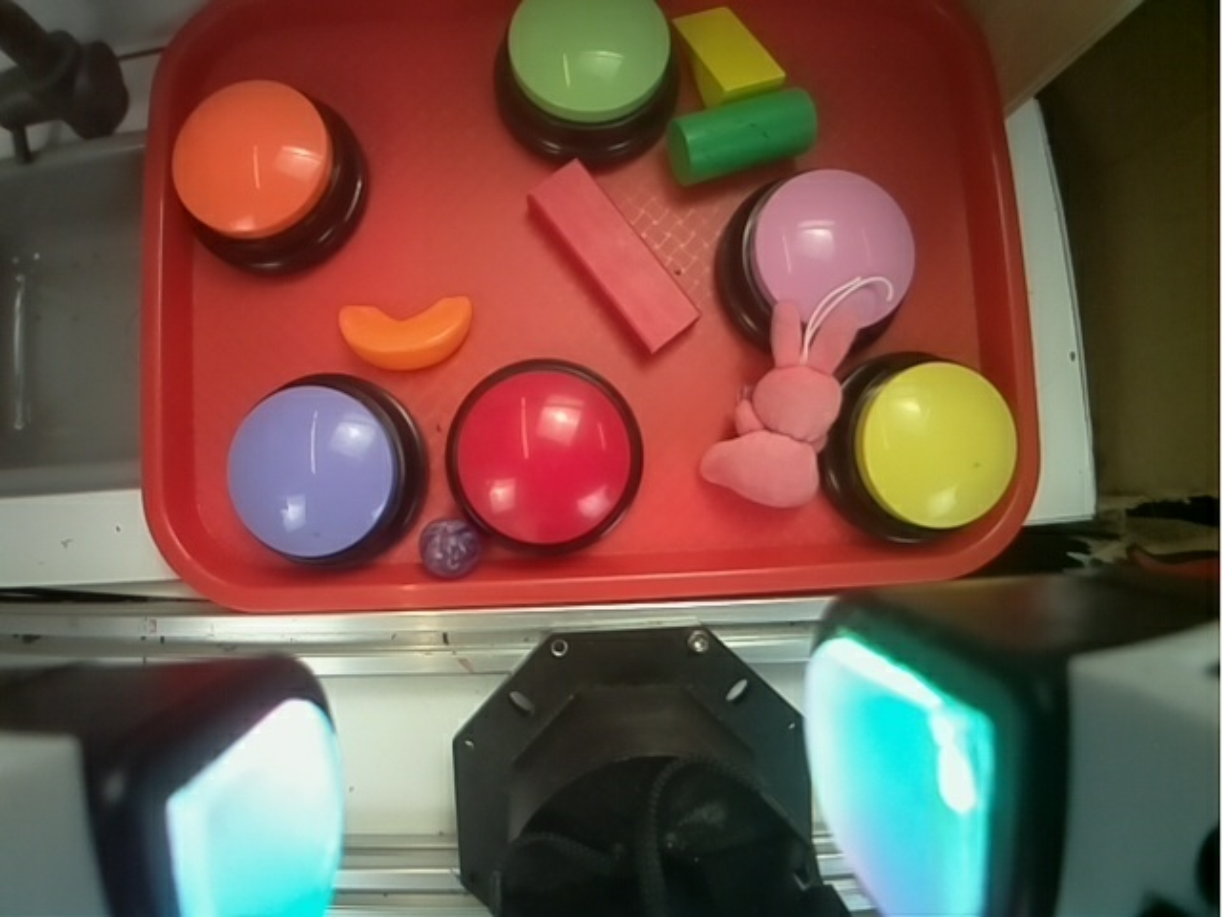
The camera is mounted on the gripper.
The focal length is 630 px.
Give me the width of the red block, please. No need to be exact. Reply in plain English.
Answer: Somewhere near 3 cm.
What's the actual width across the red button seen at (547, 451)? No need to be exact. Reply in plain English.
Answer: Best guess: 8 cm.
Would a 1 cm slot accommodate the small purple ball widthwise? Write 1 for yes and 0 for no.
Answer: 0
real length of the red block? No need to be exact. Reply in plain English.
Answer: I'd say 9 cm.
Measure the straight-line distance from the pink button seen at (827, 247) to the red tray seen at (191, 554). No need to be exact. Reply in plain English.
Answer: 31 cm or so.
